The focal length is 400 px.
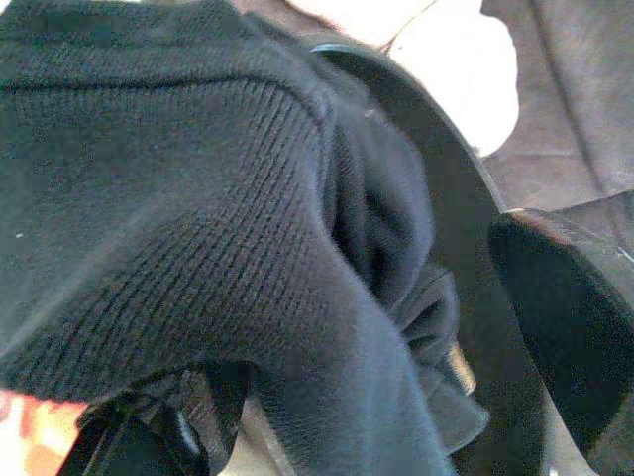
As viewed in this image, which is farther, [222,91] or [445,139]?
[445,139]

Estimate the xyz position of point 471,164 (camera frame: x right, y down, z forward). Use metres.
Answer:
(0.129, -0.057, 0.345)

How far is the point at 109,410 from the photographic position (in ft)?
0.192

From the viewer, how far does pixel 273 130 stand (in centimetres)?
5.9

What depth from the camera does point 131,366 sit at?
53mm

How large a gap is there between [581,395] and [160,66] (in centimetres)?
8.9

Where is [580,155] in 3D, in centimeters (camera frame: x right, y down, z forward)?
(53.0, -15.4, 82.2)

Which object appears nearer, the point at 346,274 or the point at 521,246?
the point at 346,274

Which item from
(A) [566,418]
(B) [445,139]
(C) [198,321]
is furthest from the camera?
(B) [445,139]

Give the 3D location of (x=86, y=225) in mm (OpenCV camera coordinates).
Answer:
(-34, -1, 58)

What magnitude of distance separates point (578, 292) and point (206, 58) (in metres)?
0.072

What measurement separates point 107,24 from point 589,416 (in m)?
0.101

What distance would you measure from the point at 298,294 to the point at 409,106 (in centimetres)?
28.8

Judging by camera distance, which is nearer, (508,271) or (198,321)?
(198,321)

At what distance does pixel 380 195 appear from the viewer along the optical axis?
0.107 m

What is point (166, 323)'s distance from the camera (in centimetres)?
5.3

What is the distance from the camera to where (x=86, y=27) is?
6.0 centimetres

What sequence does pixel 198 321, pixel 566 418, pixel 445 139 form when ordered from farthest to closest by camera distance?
pixel 445 139, pixel 566 418, pixel 198 321

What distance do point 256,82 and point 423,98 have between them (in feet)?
0.908

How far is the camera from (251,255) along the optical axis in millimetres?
55

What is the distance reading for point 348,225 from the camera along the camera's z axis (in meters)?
0.099

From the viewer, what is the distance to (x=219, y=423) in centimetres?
6.4
